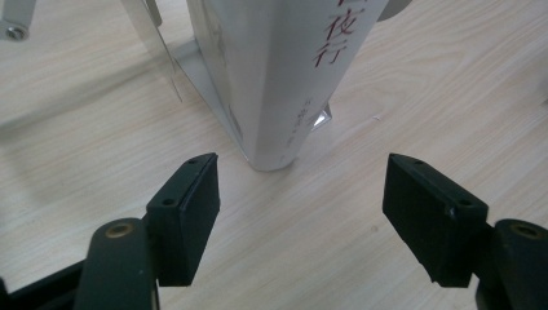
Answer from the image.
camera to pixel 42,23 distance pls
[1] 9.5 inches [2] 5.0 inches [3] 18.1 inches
1
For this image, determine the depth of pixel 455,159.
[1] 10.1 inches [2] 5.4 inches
1
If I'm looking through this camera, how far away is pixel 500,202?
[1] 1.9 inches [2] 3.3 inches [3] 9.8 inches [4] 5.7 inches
3
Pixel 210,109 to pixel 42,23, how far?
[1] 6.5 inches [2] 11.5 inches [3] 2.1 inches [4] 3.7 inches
1
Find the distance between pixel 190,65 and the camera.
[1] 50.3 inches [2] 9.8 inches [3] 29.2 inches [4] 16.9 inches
2
